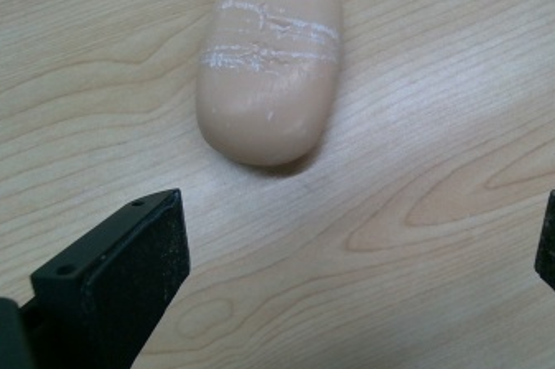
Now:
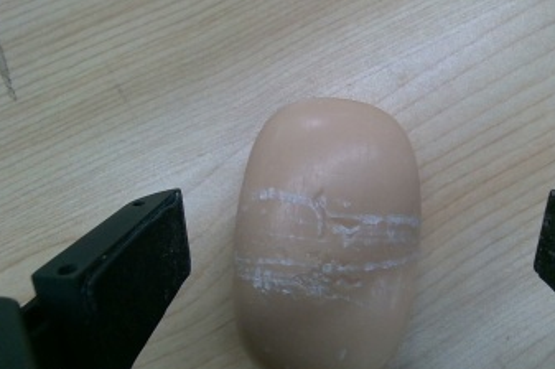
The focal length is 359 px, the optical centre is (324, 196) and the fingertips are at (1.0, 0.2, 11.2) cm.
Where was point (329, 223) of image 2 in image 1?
[268, 22]
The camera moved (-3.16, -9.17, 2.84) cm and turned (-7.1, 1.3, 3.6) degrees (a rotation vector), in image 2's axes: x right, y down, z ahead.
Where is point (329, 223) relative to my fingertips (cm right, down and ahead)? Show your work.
Same point in image 1: (268, 22)
Lens distortion: small
Corrected for the turn = (268, 22) rotated by (7.1, -1.3, -3.6) degrees = (242, -33)
Disparity in y = -33 - 223 = -256 px
Pixels from centre = -33 - 196 = -229 px
Depth = (focal length * move down - pixels from centre * move ahead) / disparity = (359 * (-9.17) - (-229) * 2.84) / (-256) = (-3292.03 - (-650.36)) / (-256) = -2641.67 / (-256) = 10.3 cm
Right of the camera = (x - centre x) * depth / focal length = (329 - 324) * 10.3 / 359 = 0.1 cm
Down from the camera = (y - centre y) * depth / focal length = (223 - 196) * 10.3 / 359 = 0.8 cm
From the fingertips = (right, down, depth) - fingertips = (0.1, 0.8, 10.3) - (1.0, 0.2, 11.2) = (-0.9, 0.6, -0.9) cm
Between the fingers? yes
